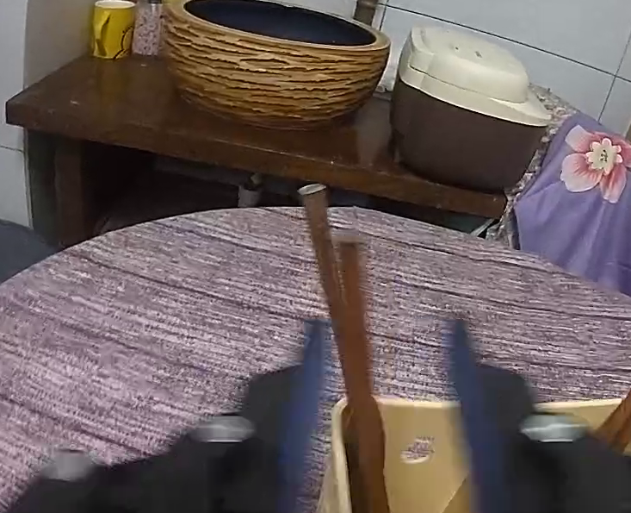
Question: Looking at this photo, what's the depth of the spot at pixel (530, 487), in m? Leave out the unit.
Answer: 0.065

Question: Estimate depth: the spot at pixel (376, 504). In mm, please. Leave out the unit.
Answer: 175

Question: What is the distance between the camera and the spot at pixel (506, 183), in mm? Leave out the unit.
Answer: 757

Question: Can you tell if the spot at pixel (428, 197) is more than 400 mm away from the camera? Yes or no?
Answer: Yes.

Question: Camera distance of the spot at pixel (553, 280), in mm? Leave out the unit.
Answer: 564

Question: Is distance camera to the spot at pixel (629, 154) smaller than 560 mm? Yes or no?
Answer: No.

